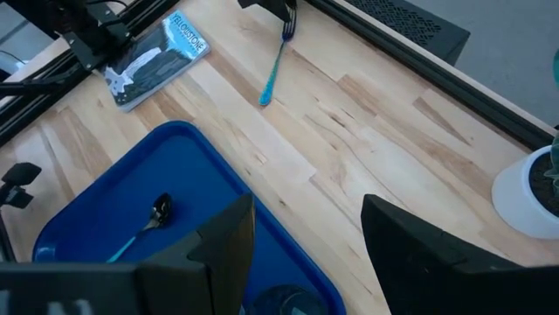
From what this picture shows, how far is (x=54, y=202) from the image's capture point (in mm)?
531

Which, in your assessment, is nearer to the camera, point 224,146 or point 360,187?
point 360,187

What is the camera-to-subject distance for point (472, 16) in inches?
53.84

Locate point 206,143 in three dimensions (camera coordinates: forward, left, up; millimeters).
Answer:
(486, 133, 29)

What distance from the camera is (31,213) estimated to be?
0.53m

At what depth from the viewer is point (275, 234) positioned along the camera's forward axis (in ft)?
1.36

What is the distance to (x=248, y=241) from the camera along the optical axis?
9.6 centimetres

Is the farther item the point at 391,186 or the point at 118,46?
the point at 118,46

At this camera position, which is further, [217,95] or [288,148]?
[217,95]

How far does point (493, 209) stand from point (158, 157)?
20.90 inches

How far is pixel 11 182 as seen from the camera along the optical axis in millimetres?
494

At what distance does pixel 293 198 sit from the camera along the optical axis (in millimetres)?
437

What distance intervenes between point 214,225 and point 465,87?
1.553ft

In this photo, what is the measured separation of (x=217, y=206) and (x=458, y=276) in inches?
16.89

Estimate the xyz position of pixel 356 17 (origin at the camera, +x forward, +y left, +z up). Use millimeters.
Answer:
(520, -133, 264)

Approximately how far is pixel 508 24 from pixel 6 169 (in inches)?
74.55

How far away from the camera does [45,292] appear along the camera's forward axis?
3.5cm

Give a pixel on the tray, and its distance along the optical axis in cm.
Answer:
(175, 175), 49.5 cm
